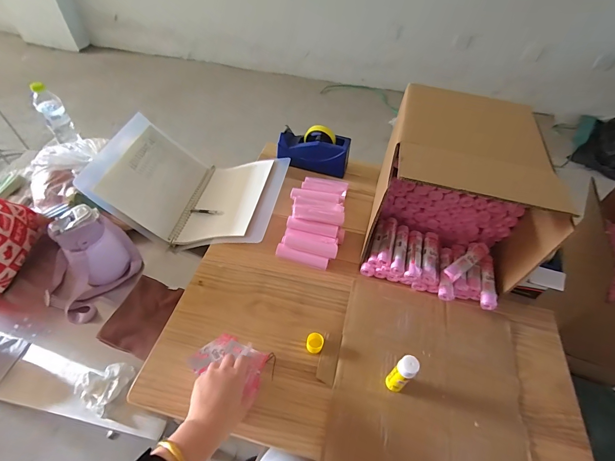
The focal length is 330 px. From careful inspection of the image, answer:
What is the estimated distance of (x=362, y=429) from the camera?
54.2cm

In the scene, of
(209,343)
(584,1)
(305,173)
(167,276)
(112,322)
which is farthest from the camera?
(584,1)

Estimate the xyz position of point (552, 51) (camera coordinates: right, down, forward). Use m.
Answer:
(1.401, -1.024, 1.870)

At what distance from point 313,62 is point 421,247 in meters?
2.023

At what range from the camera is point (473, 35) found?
194.1 cm

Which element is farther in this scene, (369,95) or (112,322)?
(369,95)

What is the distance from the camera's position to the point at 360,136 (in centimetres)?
157.5

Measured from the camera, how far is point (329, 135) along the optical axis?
892 millimetres

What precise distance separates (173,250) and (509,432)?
2.598ft

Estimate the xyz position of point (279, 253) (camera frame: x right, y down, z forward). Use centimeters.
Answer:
(-6.3, 5.1, 73.3)

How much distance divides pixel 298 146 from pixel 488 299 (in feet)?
1.941

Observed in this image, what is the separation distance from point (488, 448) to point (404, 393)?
0.487 ft

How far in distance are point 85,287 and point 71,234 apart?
14.0 centimetres

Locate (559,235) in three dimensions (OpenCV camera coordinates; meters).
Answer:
(0.428, 0.008, 0.554)

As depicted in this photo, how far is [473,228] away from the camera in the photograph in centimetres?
71.8

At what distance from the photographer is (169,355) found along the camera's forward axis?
0.603 meters

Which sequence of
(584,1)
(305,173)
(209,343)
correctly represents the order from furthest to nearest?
(584,1)
(305,173)
(209,343)

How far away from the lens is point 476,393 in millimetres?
586

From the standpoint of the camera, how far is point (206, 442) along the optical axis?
430 millimetres

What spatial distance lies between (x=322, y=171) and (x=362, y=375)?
0.545 meters

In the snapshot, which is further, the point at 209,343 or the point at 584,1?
the point at 584,1

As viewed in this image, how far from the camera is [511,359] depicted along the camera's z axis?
2.089 feet

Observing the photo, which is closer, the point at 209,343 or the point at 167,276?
the point at 209,343
